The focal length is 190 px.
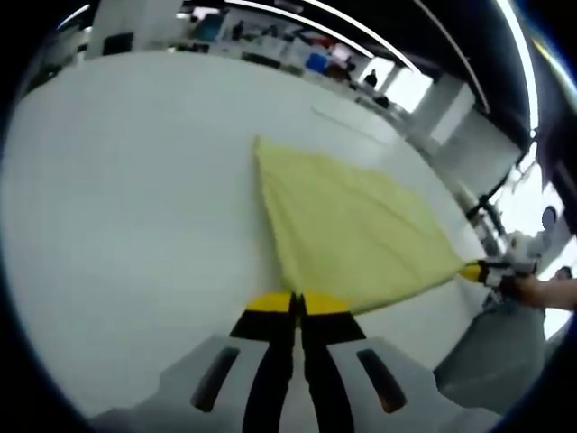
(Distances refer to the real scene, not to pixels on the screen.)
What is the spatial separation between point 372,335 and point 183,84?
1.739 feet

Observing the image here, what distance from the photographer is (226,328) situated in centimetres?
9.8

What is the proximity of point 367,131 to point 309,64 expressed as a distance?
82.27 inches

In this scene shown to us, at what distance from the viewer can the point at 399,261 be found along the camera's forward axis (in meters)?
0.185

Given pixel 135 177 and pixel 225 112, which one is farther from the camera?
pixel 225 112

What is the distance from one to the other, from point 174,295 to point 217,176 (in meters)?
0.120

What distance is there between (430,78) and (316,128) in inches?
259.38

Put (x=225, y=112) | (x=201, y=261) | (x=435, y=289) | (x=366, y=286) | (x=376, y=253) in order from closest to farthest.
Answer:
(x=201, y=261), (x=366, y=286), (x=376, y=253), (x=435, y=289), (x=225, y=112)

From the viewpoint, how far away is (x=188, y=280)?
0.351ft

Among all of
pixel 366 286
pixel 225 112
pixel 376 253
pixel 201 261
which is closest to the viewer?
pixel 201 261

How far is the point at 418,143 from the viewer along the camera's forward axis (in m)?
2.979

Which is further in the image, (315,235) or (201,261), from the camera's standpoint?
(315,235)

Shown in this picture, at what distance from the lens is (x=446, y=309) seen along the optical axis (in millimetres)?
184

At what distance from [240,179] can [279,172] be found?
4.2 cm

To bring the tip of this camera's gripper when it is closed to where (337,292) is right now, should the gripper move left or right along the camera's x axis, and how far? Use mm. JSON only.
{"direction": "right", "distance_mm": 34}

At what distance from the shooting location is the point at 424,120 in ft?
10.996

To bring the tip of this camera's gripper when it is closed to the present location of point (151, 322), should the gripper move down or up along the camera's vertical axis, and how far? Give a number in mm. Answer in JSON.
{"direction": "down", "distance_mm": 18}

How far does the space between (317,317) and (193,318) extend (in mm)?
77

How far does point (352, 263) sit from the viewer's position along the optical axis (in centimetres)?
15.6

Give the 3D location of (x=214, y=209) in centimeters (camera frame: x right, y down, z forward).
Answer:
(-6.9, -0.1, 15.1)

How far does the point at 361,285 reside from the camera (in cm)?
14.5

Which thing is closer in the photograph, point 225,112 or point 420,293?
point 420,293

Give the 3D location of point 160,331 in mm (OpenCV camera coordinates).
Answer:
(-82, 72, 76)

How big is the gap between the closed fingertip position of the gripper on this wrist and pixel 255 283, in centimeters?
2.6

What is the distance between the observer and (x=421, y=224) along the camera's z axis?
26.6 centimetres

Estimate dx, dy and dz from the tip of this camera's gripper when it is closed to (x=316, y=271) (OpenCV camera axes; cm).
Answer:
(1.8, -0.5, 1.5)

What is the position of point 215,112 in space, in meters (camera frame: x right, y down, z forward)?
(-0.130, -0.159, 0.260)
